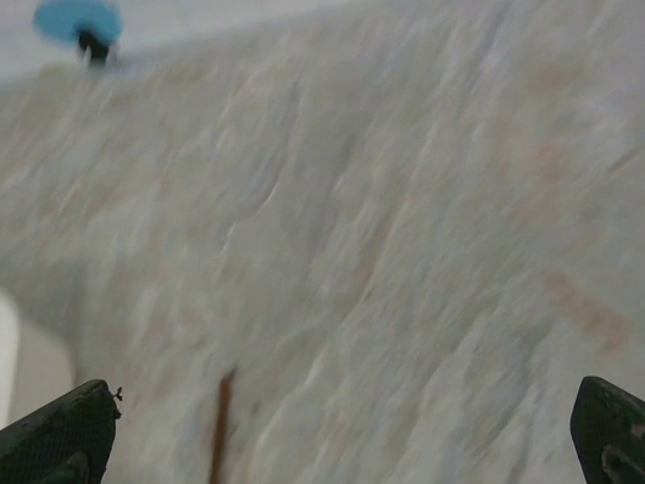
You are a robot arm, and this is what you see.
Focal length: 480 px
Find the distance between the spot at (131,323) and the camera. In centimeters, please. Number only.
31.7

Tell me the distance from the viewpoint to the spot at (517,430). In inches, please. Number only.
9.2

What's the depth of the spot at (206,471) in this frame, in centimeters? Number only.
25.9

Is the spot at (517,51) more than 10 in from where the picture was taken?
yep

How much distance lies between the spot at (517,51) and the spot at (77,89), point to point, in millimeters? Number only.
406

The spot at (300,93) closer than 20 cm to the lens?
nope

